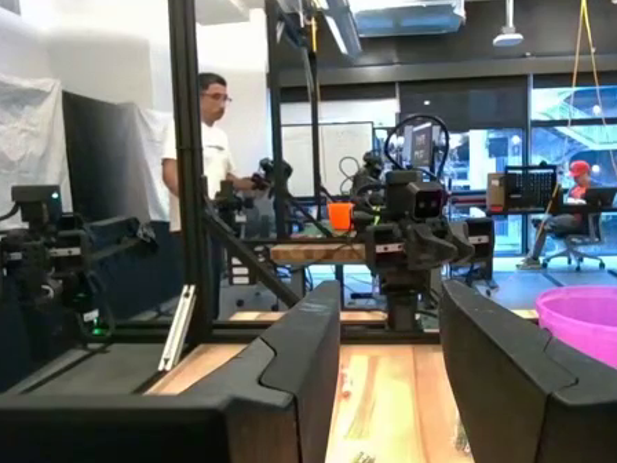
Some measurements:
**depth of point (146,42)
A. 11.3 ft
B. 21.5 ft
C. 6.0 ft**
A

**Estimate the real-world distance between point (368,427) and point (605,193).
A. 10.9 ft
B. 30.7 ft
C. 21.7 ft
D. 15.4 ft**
D

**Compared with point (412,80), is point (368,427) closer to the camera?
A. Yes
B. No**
A

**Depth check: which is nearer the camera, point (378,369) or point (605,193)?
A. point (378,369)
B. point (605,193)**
A

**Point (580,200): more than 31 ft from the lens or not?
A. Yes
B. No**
B

